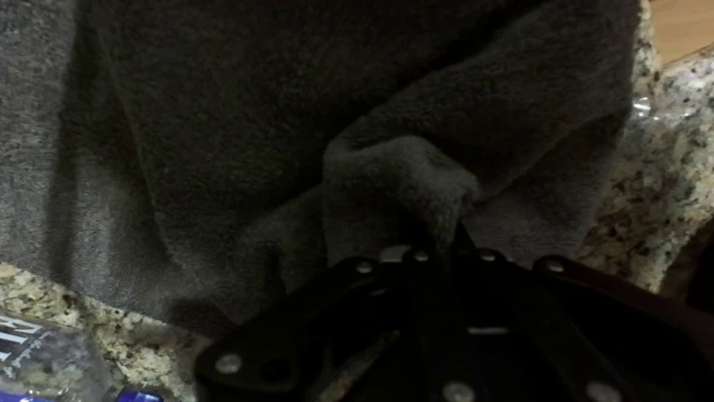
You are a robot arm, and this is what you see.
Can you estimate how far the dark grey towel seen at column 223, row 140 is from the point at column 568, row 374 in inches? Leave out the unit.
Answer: 6.2
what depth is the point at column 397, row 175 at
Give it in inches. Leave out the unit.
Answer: 5.9
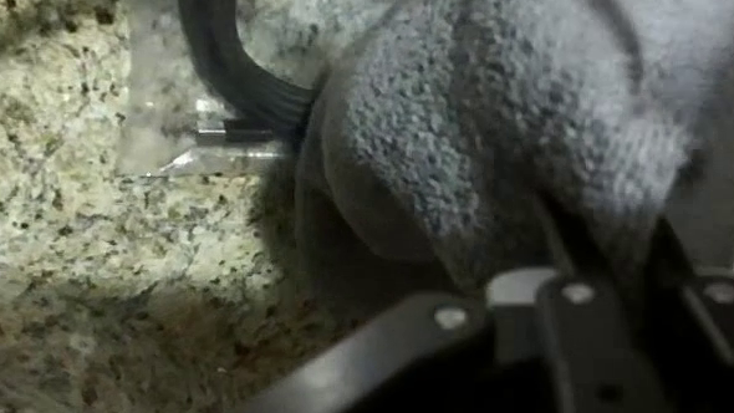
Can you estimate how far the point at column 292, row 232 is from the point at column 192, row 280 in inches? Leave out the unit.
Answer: 2.3
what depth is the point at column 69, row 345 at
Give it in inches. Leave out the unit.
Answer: 17.5
